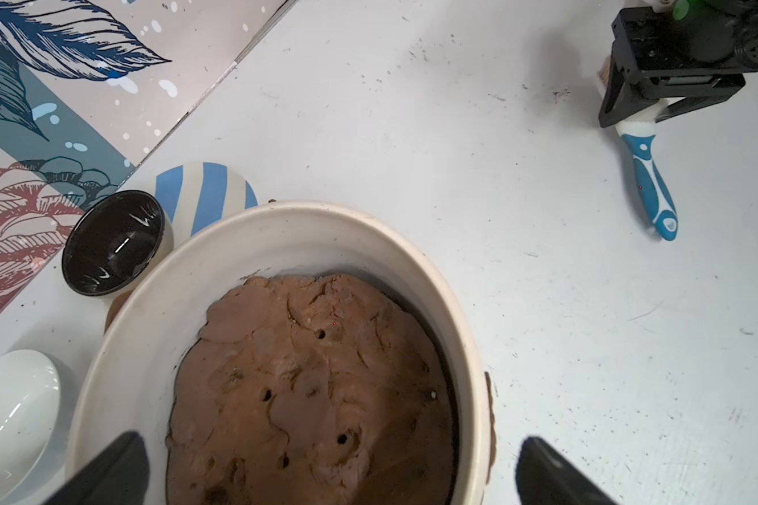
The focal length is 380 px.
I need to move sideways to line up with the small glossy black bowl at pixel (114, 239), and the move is 24 cm left.
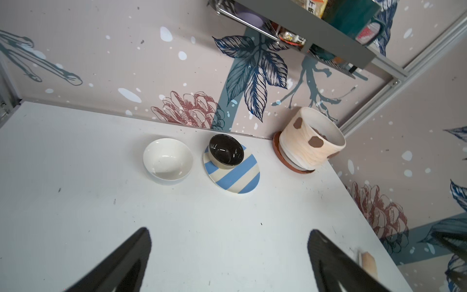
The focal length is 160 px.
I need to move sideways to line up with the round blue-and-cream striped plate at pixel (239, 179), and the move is 3 cm right.
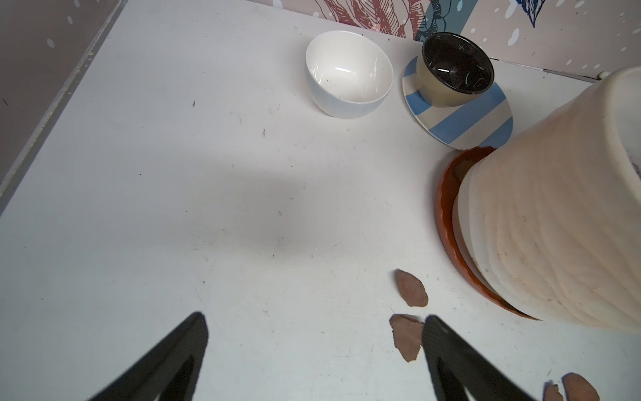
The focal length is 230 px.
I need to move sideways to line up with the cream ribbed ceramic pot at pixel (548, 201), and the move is 19 cm right.
